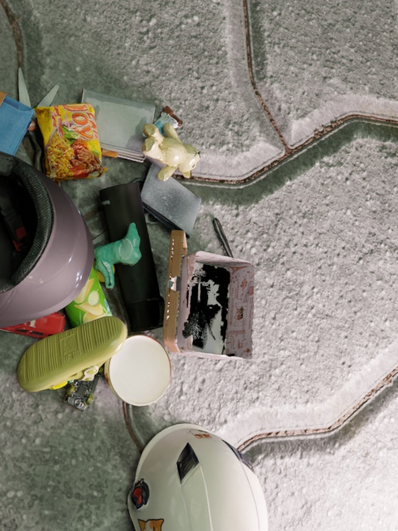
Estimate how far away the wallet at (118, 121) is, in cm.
116.6
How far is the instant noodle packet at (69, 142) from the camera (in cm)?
110.4
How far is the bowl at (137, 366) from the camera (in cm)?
110.7
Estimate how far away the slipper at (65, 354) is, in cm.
102.4
